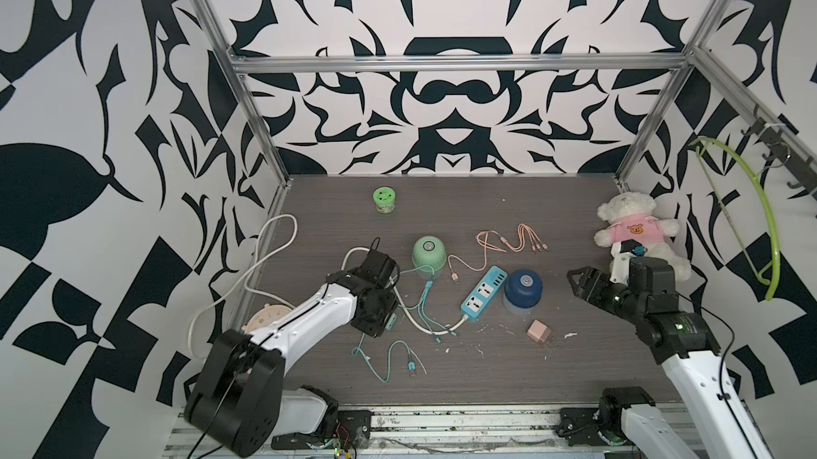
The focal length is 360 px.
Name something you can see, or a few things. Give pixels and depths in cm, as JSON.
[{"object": "pink charger plug cube", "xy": [538, 331], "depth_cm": 86.5}, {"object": "green lidded round tin", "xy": [384, 198], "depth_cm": 109.9}]
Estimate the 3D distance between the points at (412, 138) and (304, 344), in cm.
78.5
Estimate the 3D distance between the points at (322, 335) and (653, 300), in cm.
51.6
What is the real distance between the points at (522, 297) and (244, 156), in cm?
86.8
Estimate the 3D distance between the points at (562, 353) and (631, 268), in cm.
36.2
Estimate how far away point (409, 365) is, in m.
0.832
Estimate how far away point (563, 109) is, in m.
1.085
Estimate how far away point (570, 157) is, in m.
1.217
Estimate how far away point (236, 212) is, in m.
0.995
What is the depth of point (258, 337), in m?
0.464
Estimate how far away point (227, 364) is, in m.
0.431
